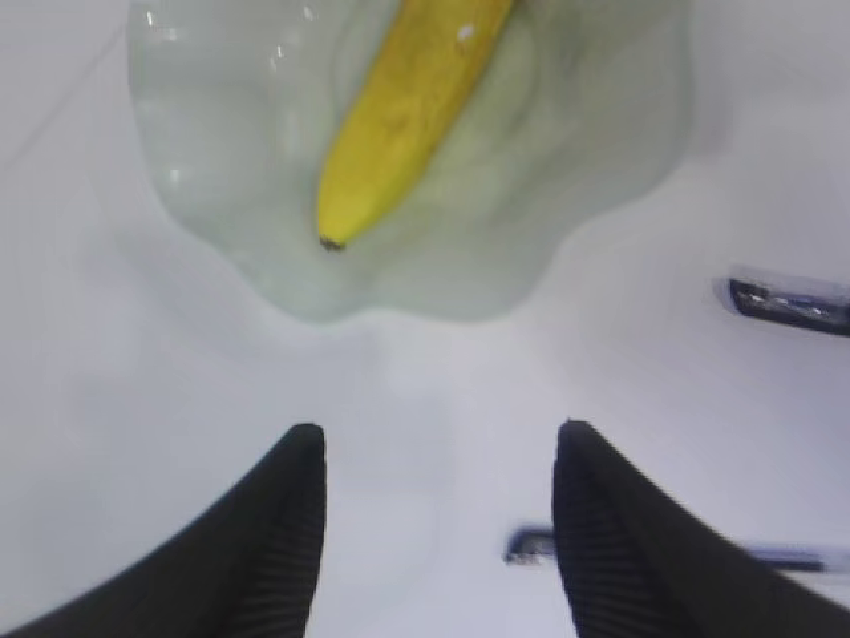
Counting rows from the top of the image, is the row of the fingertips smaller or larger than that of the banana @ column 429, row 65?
Larger.
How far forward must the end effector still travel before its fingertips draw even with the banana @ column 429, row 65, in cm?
15.2 centimeters.
